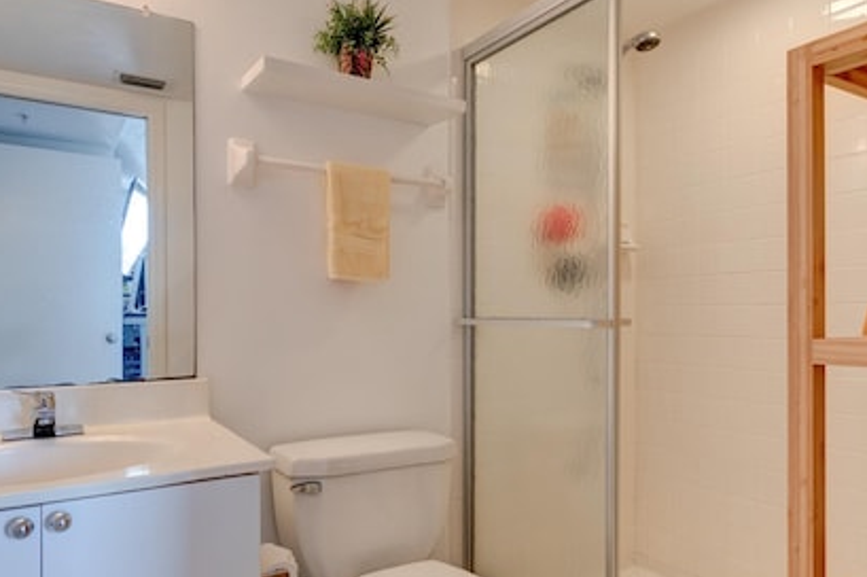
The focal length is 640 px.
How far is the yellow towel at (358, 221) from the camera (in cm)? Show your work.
Edge pixels: (357, 164), (357, 282)
Real size ≈ 32.8 cm
Size in the image = 282 - 164 = 118 px
Distance from the camera = focal length × real size / size in the image = 640 × 32.8 / 118 = 177.9 cm
